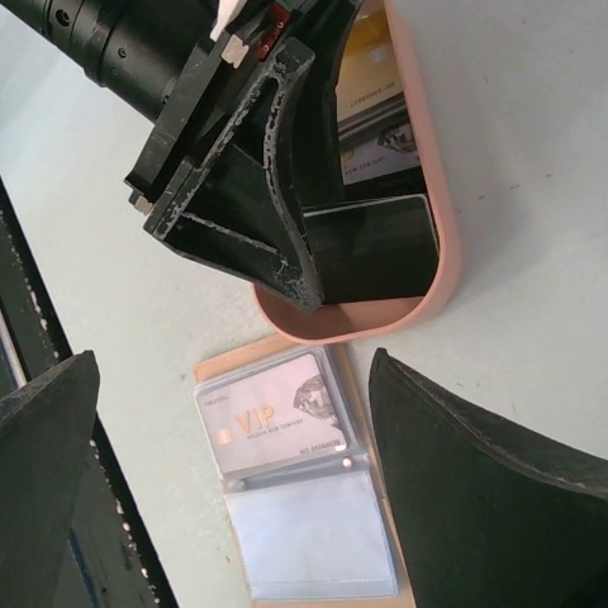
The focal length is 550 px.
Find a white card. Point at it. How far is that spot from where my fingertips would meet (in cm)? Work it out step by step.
Where the fingertips would meet: pixel (232, 366), depth ≈ 14.9 cm
White card: pixel (271, 421), depth ≈ 31.2 cm
Forward = object depth - fingertip depth = 31.2 - 14.9 = 16.3 cm
Right of the fingertips ≈ 2.1 cm
Down from the fingertips ≈ 5.0 cm
Total distance = sqrt(forward^2 + right^2 + down^2) = sqrt(16.3^2 + 2.1^2 + 5.0^2) = 17.2 cm
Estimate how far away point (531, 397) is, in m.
0.251
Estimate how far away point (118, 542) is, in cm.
39.3
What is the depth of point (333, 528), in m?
0.293
